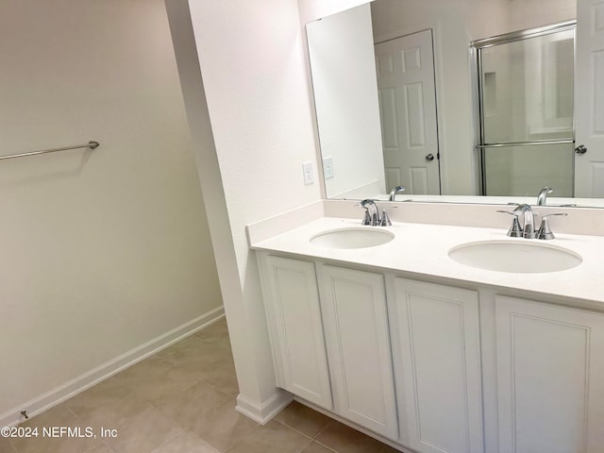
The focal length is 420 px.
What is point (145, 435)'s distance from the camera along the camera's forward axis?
1994mm

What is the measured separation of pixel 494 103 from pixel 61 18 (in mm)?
2201

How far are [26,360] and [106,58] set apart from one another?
5.61 ft

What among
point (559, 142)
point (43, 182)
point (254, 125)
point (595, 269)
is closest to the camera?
point (595, 269)

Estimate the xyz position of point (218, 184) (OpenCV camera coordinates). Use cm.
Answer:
(-35, -18, 178)

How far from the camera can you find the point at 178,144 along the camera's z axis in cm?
279

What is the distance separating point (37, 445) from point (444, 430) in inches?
73.6

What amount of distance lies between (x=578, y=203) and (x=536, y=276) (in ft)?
1.67

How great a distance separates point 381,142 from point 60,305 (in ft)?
6.35

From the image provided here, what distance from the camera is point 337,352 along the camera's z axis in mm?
1715

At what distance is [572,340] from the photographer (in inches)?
43.0

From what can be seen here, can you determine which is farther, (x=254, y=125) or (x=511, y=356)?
(x=254, y=125)

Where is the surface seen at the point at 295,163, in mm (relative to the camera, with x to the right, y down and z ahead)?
(-30, -309, 2088)

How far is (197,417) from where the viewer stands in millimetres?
2074

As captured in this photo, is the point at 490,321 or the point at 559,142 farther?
the point at 559,142

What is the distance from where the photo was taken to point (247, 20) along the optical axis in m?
1.79

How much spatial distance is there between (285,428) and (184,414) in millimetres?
541

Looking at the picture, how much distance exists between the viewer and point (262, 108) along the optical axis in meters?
1.90

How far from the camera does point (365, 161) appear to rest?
2104mm

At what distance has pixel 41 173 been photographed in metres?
2.23

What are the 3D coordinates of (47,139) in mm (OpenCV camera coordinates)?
(-1349, -463, 2248)

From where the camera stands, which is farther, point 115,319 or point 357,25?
point 115,319

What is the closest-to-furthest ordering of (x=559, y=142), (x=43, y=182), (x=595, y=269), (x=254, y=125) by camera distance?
(x=595, y=269) < (x=559, y=142) < (x=254, y=125) < (x=43, y=182)
